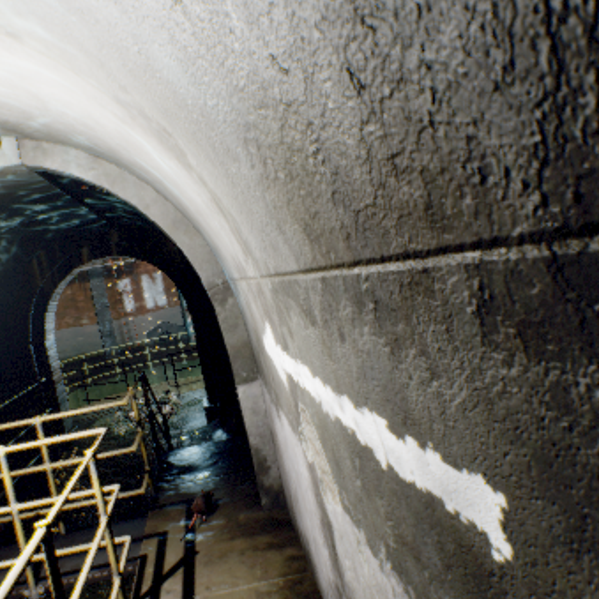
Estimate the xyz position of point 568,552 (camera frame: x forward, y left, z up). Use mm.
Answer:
(791, -357, -344)

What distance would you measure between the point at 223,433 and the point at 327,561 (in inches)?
314

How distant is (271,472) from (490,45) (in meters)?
5.17

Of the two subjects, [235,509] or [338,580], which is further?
[235,509]

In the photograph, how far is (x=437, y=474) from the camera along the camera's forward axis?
1151 mm

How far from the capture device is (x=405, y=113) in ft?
2.43

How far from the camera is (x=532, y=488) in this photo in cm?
83

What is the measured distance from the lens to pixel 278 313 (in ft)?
8.42

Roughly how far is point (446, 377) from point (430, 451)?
0.24m

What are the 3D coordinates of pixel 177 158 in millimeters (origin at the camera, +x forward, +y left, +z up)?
(2672, 588, 662)

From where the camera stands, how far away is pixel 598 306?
590mm

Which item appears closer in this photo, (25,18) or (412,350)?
(412,350)

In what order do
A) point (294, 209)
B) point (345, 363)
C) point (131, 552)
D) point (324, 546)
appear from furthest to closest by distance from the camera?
point (131, 552) > point (324, 546) > point (345, 363) > point (294, 209)

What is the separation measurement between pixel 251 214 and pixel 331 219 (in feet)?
2.60

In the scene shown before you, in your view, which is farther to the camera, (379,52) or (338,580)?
(338,580)

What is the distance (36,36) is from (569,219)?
2.46 meters

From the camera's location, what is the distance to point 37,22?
2137 millimetres

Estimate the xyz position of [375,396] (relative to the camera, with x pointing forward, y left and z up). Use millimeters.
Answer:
(1372, -175, -237)

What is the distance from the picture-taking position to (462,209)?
74 cm

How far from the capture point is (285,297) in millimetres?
2135

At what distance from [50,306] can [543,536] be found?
490 inches

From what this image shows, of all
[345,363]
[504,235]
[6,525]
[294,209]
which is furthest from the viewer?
[6,525]

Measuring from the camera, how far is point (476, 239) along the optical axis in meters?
0.74
